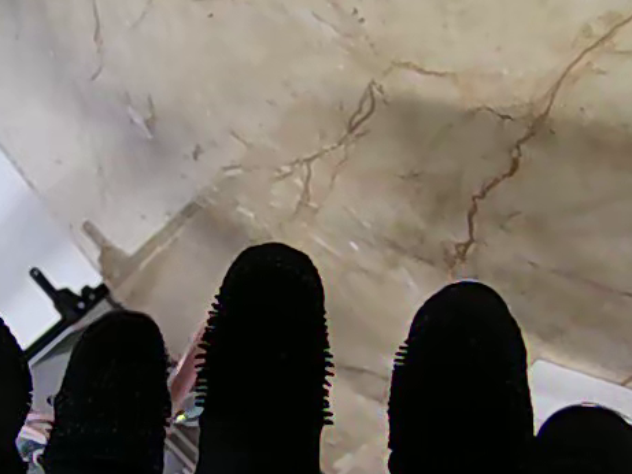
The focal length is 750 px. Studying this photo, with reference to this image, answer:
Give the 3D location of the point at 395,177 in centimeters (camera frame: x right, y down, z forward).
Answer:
(2.3, -1.7, 24.0)

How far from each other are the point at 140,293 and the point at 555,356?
564 millimetres

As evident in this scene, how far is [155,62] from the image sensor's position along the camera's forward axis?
317 millimetres

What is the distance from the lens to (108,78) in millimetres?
373

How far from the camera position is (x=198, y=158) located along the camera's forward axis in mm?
356

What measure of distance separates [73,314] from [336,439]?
1.722 ft

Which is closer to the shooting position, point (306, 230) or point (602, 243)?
point (602, 243)

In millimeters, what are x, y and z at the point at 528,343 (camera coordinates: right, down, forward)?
(66, 34, 245)

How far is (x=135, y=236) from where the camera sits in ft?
1.88

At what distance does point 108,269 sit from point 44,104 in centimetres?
29.8

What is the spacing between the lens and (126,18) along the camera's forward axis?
1.011 feet

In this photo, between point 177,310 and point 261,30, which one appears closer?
point 261,30

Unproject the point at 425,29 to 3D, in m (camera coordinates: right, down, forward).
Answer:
(0.024, -0.047, 0.187)

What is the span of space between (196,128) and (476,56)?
0.574ft

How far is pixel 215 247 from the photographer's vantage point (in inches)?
17.02

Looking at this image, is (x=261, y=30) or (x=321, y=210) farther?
(x=321, y=210)

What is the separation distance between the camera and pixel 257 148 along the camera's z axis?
11.78 inches

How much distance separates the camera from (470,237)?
230 millimetres

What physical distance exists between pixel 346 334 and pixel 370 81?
176mm

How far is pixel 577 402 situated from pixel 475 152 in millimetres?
84

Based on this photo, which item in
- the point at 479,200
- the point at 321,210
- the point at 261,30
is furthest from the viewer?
the point at 321,210

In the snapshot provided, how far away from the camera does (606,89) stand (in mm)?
160

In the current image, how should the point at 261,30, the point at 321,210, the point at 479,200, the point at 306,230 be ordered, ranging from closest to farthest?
the point at 479,200, the point at 261,30, the point at 321,210, the point at 306,230
